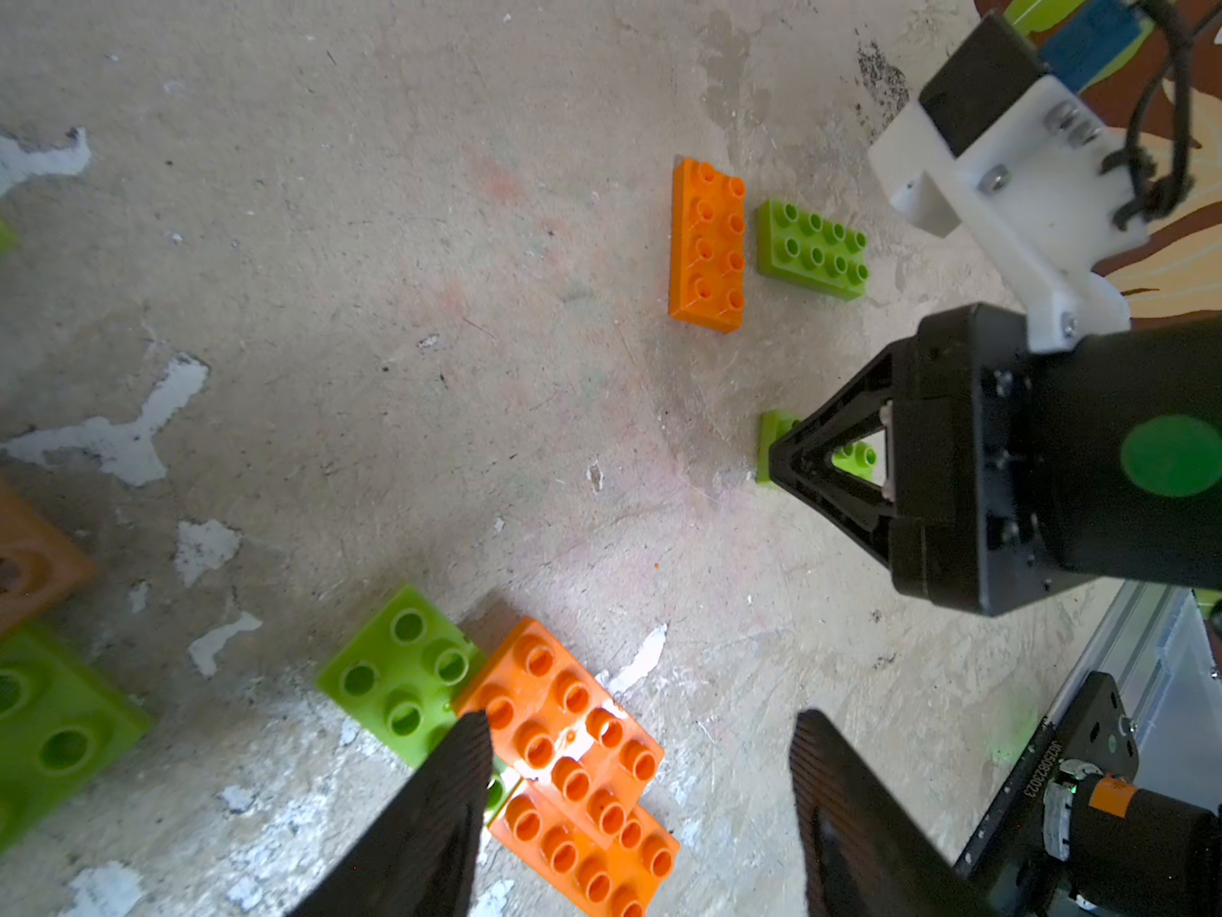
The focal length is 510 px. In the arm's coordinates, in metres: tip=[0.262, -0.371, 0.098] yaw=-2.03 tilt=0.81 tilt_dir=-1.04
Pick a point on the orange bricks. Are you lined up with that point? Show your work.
Orange bricks: at (572, 739)
Going straight down, the gripper lands at: (540, 672)
Error right in the picture ≈ 0.012 m
Error up in the picture ≈ -0.020 m
Picture right, in the arm's axes = (cos(yaw), sin(yaw)) = (cos(-2.03), sin(-2.03)) = (-0.443, -0.896)
Picture up, in the arm's axes = (-sin(yaw), cos(yaw)) = (0.896, -0.443)
Move = error right × picture right + error up × picture up = 0.012 × (-0.443, -0.896) + (-0.020) × (0.896, -0.443) = (-0.023, -0.002) m
New position = tip + move = (0.262, -0.371) + (-0.023, -0.002) = (0.239, -0.373) m
Length of the move = √((-0.023)² + (-0.002)²) = 0.023 m
Lined up (within 0.02 m)? 0.023 ≥ 0.02, so no
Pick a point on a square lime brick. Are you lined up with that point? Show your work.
Square lime brick: at (396, 674)
Going straight down, the gripper lands at: (540, 672)
Error right in the picture ≈ -0.037 m
Error up in the picture ≈ 0.001 m
Picture right, in the arm's axes = (cos(yaw), sin(yaw)) = (cos(-2.03), sin(-2.03)) = (-0.443, -0.896)
Picture up, in the arm's axes = (-sin(yaw), cos(yaw)) = (0.896, -0.443)
Move = error right × picture right + error up × picture up = -0.037 × (-0.443, -0.896) + 0.001 × (0.896, -0.443) = (0.017, 0.033) m
New position = tip + move = (0.262, -0.371) + (0.017, 0.033) = (0.279, -0.338) m
Length of the move = √(0.017² + 0.033²) = 0.037 m
Lined up (within 0.02 m)? 0.037 ≥ 0.02, so no
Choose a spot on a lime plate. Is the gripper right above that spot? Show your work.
Lime plate: at (813, 246)
Going straight down, the gripper lands at: (540, 672)
Error right in the picture ≈ 0.131 m
Error up in the picture ≈ 0.168 m
Picture right, in the arm's axes = (cos(yaw), sin(yaw)) = (cos(-2.03), sin(-2.03)) = (-0.443, -0.896)
Picture up, in the arm's axes = (-sin(yaw), cos(yaw)) = (0.896, -0.443)
Move = error right × picture right + error up × picture up = 0.131 × (-0.443, -0.896) + 0.168 × (0.896, -0.443) = (0.092, -0.192) m
New position = tip + move = (0.262, -0.371) + (0.092, -0.192) = (0.354, -0.563) m
Length of the move = √(0.092² + (-0.192)²) = 0.213 m
Lined up (within 0.02 m)? 0.213 ≥ 0.02, so no
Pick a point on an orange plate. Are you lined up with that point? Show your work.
Orange plate: at (706, 246)
Going straight down, the gripper lands at: (540, 672)
Error right in the picture ≈ 0.066 m
Error up in the picture ≈ 0.147 m
Picture right, in the arm's axes = (cos(yaw), sin(yaw)) = (cos(-2.03), sin(-2.03)) = (-0.443, -0.896)
Picture up, in the arm's axes = (-sin(yaw), cos(yaw)) = (0.896, -0.443)
Move = error right × picture right + error up × picture up = 0.066 × (-0.443, -0.896) + 0.147 × (0.896, -0.443) = (0.102, -0.124) m
New position = tip + move = (0.262, -0.371) + (0.102, -0.124) = (0.364, -0.495) m
Length of the move = √(0.102² + (-0.124)²) = 0.161 m
Lined up (within 0.02 m)? 0.161 ≥ 0.02, so no
